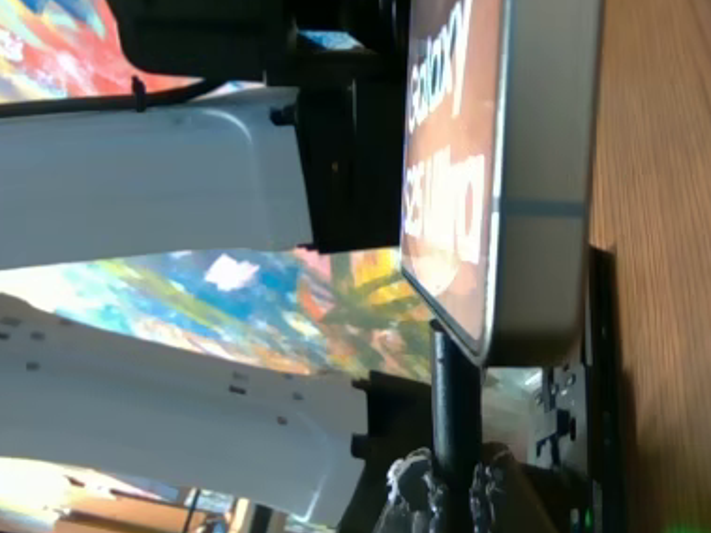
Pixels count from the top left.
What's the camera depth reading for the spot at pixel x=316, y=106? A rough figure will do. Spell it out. nine inches
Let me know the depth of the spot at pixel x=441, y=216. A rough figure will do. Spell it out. three inches
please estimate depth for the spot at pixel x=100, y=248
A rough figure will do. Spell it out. ten inches
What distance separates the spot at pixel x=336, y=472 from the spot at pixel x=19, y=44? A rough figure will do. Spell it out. thirty-four inches
